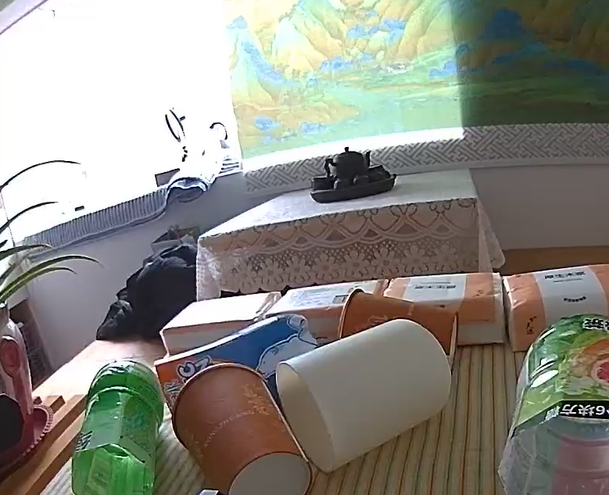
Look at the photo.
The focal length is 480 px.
camera to the point at (x=86, y=85) distance pls
Measure in feet. Answer in a sentence.
It's 8.2ft away.
Say how much deeper the point at (x=51, y=370) sits than the point at (x=413, y=166). Measure in feet. Tell me briefly.
Roughly 2.7ft farther from the camera.
Which is the more distant of the point at (x=87, y=313) and the point at (x=517, y=423)? Tell me briefly.
The point at (x=87, y=313).
What is the range offset of the point at (x=8, y=212) behind the point at (x=325, y=47) (feet)? Tell me briefly.
by 2.6ft
